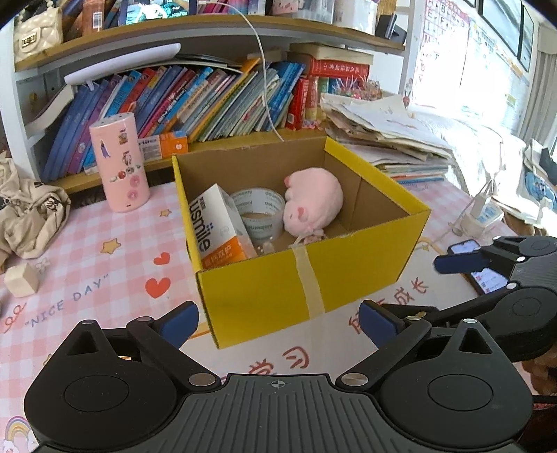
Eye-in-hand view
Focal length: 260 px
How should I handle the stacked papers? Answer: Support them from below and keep them level.
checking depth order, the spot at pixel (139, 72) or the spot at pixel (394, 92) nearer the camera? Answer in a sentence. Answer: For the spot at pixel (139, 72) versus the spot at pixel (394, 92), closer to the camera is the spot at pixel (139, 72).
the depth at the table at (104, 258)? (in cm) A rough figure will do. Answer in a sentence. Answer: The image puts the table at (104, 258) at a depth of 32cm.
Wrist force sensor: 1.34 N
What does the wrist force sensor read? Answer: 1.34 N
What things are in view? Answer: A yellow box, books, papers, a shelf, a pink cylinder, cloth and black robot parts.
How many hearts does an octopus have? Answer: An octopus has three hearts.
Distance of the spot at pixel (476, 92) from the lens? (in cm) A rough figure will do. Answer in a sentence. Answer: The distance between the lens and the spot at pixel (476, 92) is 119cm.
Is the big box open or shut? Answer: Open at the top.
